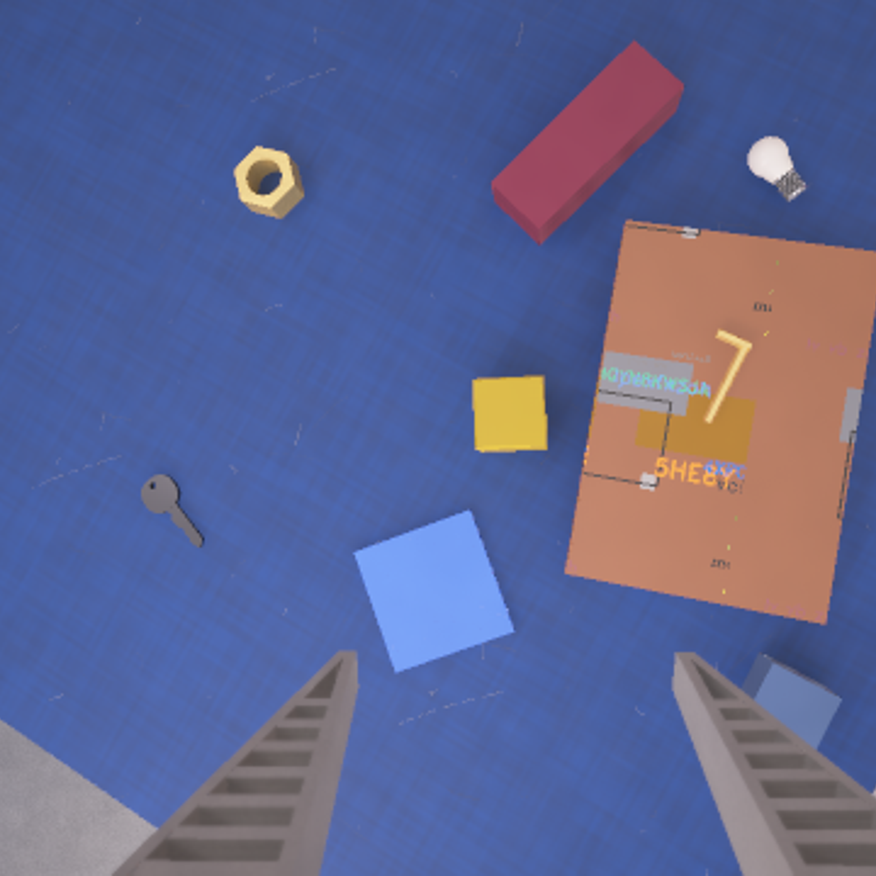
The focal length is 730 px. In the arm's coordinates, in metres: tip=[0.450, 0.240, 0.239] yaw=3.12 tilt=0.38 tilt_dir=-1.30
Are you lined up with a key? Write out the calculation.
Key: at (169, 504)
Spot straight below the gripper: (538, 559)
Offset right in the picture ≈ -0.211 m
Offset up in the picture ≈ 0.028 m
Picture right, in the arm's axes = (cos(yaw), sin(yaw)) = (cos(3.12), sin(3.12)) = (-1.000, 0.022)
Picture up, in the arm's axes = (-sin(yaw), cos(yaw)) = (-0.022, -1.000)
Move = offset right × picture right + offset up × picture up = -0.211 × (-1.000, 0.022) + 0.028 × (-0.022, -1.000) = (0.210, -0.033) m
Target = tip + move = (0.450, 0.240) + (0.210, -0.033) = (0.660, 0.207) m
Distance to move = √(0.210² + (-0.033)²) = 0.213 m
Lined up (within 0.02 m)? 0.213 ≥ 0.02, so no
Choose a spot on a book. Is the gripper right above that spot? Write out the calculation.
Book: at (765, 441)
Spot straight below the gripper: (538, 559)
Offset right in the picture ≈ 0.113 m
Offset up in the picture ≈ 0.061 m
Picture right, in the arm's axes = (cos(yaw), sin(yaw)) = (cos(3.12), sin(3.12)) = (-1.000, 0.022)
Picture up, in the arm's axes = (-sin(yaw), cos(yaw)) = (-0.022, -1.000)
Move = offset right × picture right + offset up × picture up = 0.113 × (-1.000, 0.022) + 0.061 × (-0.022, -1.000) = (-0.114, -0.059) m
Target = tip + move = (0.450, 0.240) + (-0.114, -0.059) = (0.336, 0.181) m
Distance to move = √((-0.114)² + (-0.059)²) = 0.128 m
Lined up (within 0.02 m)? 0.128 ≥ 0.02, so no
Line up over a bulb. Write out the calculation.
Bulb: at (775, 166)
Spot straight below the gripper: (538, 559)
Offset right in the picture ≈ 0.122 m
Offset up in the picture ≈ 0.202 m
Picture right, in the arm's axes = (cos(yaw), sin(yaw)) = (cos(3.12), sin(3.12)) = (-1.000, 0.022)
Picture up, in the arm's axes = (-sin(yaw), cos(yaw)) = (-0.022, -1.000)
Move = offset right × picture right + offset up × picture up = 0.122 × (-1.000, 0.022) + 0.202 × (-0.022, -1.000) = (-0.126, -0.199) m
Target = tip + move = (0.450, 0.240) + (-0.126, -0.199) = (0.324, 0.041) m
Distance to move = √((-0.126)² + (-0.199)²) = 0.236 m
Lined up before moving (within 0.02 m)? 0.236 ≥ 0.02, so no
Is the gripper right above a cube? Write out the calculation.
Cube: at (509, 414)
Spot straight below the gripper: (538, 559)
Offset right in the picture ≈ -0.014 m
Offset up in the picture ≈ 0.075 m
Picture right, in the arm's axes = (cos(yaw), sin(yaw)) = (cos(3.12), sin(3.12)) = (-1.000, 0.022)
Picture up, in the arm's axes = (-sin(yaw), cos(yaw)) = (-0.022, -1.000)
Move = offset right × picture right + offset up × picture up = -0.014 × (-1.000, 0.022) + 0.075 × (-0.022, -1.000) = (0.012, -0.075) m
Target = tip + move = (0.450, 0.240) + (0.012, -0.075) = (0.462, 0.165) m
Distance to move = √(0.012² + (-0.075)²) = 0.076 m
Lined up (within 0.02 m)? 0.076 ≥ 0.02, so no
